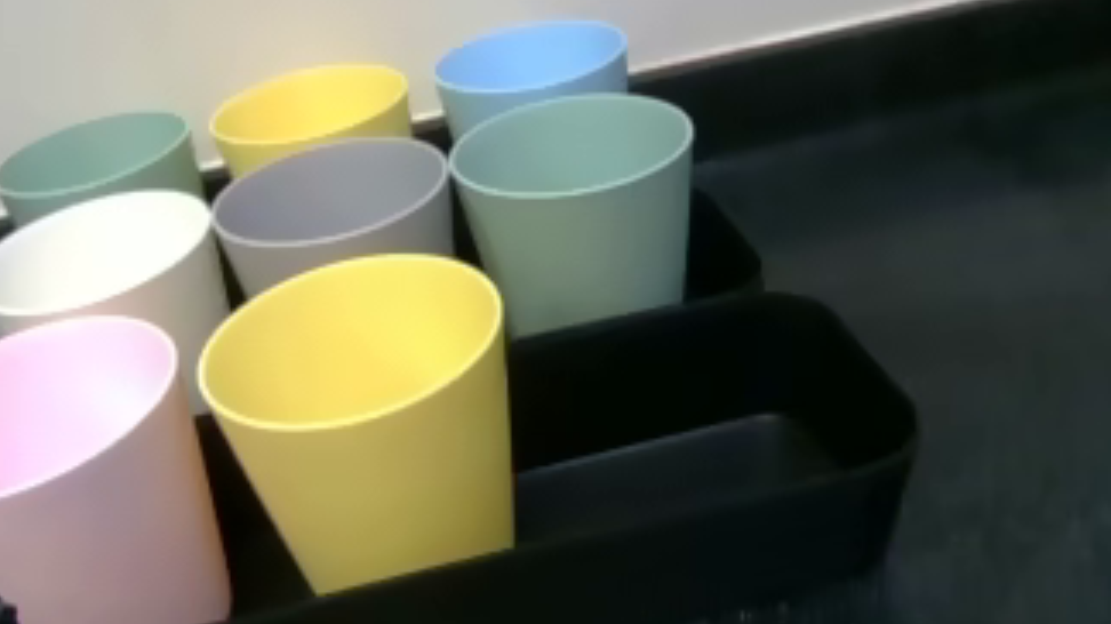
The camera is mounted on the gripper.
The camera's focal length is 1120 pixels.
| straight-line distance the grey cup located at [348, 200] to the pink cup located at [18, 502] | 0.171 m |
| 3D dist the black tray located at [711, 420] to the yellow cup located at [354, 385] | 0.117 m |
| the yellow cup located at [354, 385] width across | 0.063 m |
